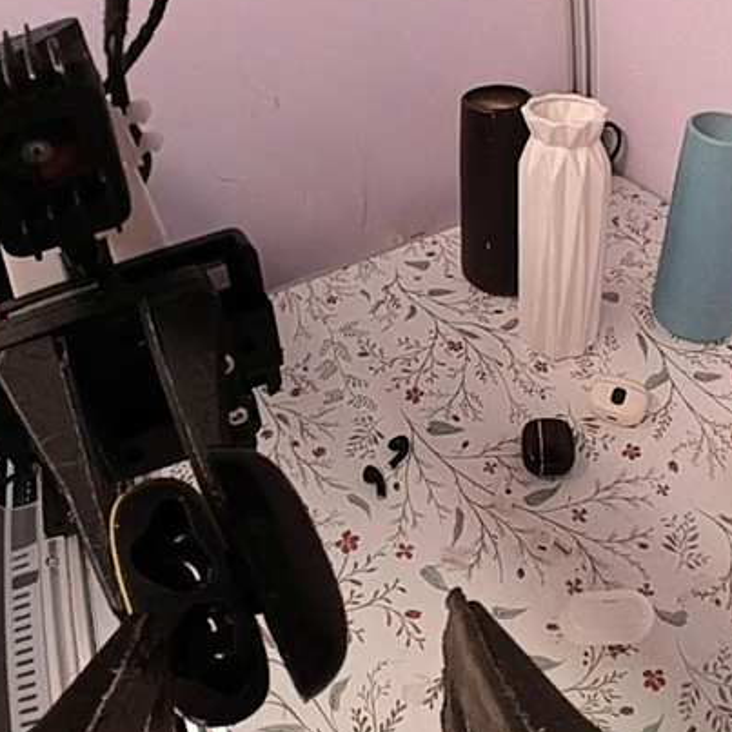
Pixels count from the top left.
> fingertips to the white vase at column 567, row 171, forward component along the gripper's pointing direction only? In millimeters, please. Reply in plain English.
Projected onto the approach axis, the distance from the fingertips to the white vase at column 567, row 171 comes to 387mm.
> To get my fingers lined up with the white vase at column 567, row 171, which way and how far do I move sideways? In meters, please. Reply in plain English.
The horizontal offset in the image from the tool tip to the white vase at column 567, row 171 is 0.212m to the right.
